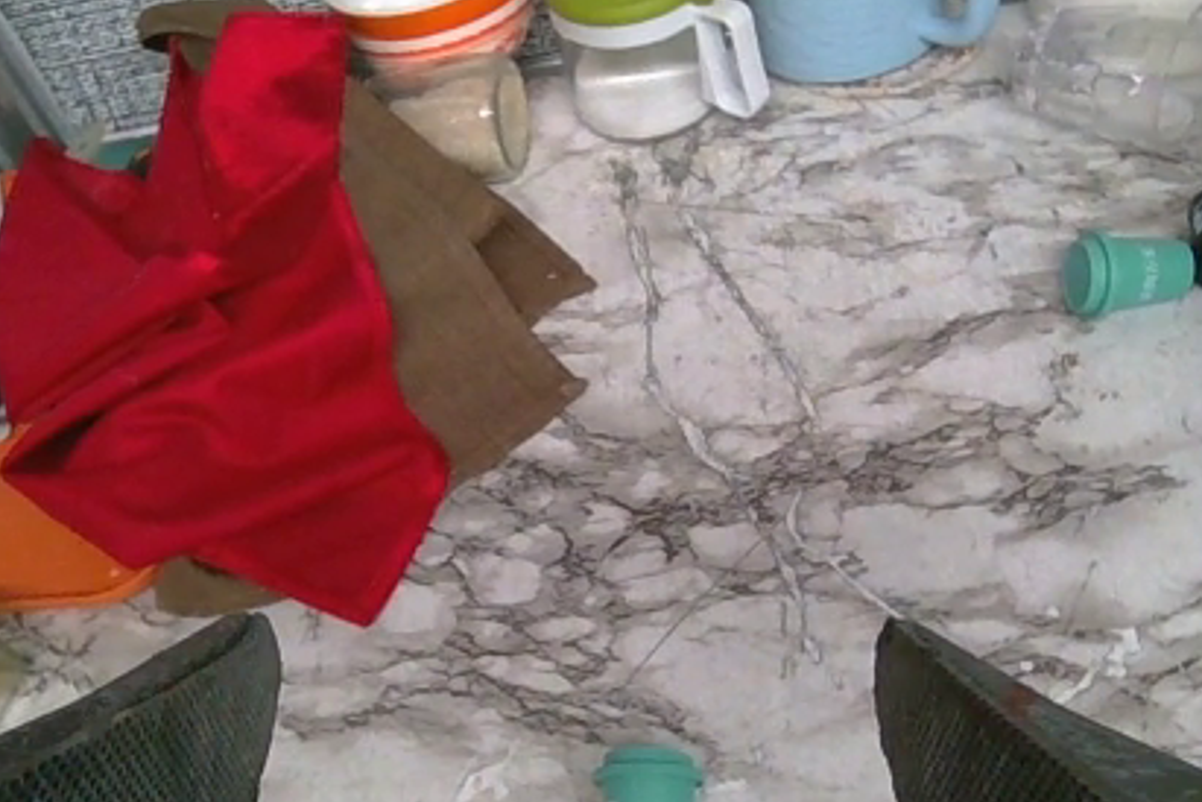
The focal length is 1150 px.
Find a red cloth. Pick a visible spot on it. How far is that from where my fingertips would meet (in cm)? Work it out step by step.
Where the fingertips would meet: pixel (535, 640), depth ≈ 15.0 cm
Red cloth: pixel (185, 320), depth ≈ 50.3 cm
Ahead = object depth - fingertip depth = 50.3 - 15.0 = 35.3 cm
Right of the fingertips ≈ -16.9 cm
Down from the fingertips ≈ -9.8 cm
Distance = sqrt(ahead^2 + right^2 + down^2) = sqrt(35.3^2 + (-16.9)^2 + (-9.8)^2) = 40.3 cm
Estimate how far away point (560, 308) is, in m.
0.536
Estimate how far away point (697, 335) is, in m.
0.511
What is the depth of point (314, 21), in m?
0.564
